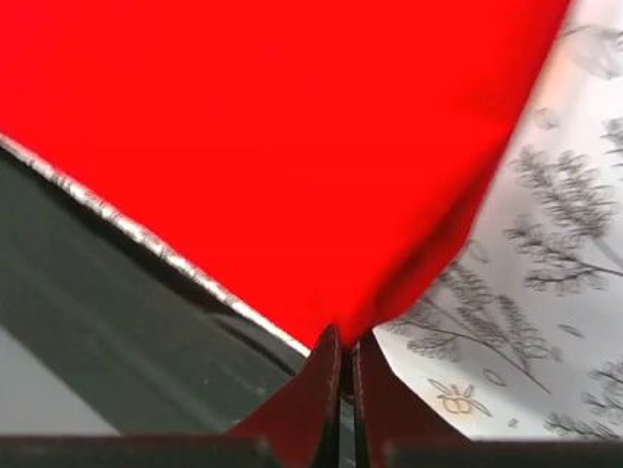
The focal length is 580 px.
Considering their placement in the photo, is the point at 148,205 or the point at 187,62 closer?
the point at 187,62

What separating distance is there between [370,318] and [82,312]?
0.19 metres

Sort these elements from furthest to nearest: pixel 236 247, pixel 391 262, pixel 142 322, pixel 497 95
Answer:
pixel 142 322
pixel 236 247
pixel 391 262
pixel 497 95

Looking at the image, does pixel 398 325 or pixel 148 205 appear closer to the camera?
pixel 398 325

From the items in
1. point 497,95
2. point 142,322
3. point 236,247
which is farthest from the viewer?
point 142,322

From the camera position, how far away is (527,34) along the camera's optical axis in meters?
0.11

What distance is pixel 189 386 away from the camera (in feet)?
0.82

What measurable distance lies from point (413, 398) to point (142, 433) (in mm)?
240

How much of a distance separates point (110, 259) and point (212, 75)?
0.12 metres

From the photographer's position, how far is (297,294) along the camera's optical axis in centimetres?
16.8

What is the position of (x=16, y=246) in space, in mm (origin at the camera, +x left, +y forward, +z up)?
(151, 306, -7)

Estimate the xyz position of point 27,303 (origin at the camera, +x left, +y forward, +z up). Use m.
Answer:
(0.156, 0.325, -0.039)

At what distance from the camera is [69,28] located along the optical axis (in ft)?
0.63

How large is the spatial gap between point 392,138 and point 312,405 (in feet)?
0.23

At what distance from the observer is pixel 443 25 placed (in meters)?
0.12

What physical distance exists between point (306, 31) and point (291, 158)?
3.2 cm

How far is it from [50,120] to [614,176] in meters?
0.19

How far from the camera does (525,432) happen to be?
15.0 cm

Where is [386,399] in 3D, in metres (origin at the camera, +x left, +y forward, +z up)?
(-0.012, 0.093, -0.027)

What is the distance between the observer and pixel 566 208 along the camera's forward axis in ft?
0.41

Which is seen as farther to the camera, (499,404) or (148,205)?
(148,205)

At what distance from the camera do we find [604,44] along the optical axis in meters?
0.11

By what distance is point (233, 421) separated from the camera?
23.9 cm
